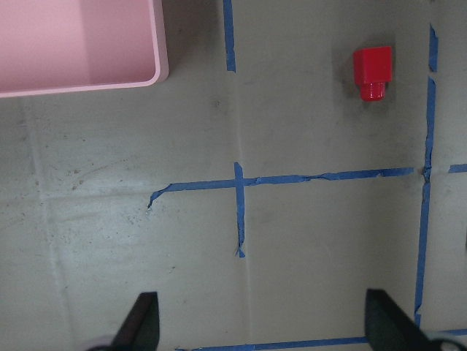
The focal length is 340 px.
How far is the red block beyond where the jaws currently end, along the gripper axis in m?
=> 0.227 m
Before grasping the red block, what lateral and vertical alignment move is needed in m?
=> right 0.137 m, up 0.157 m
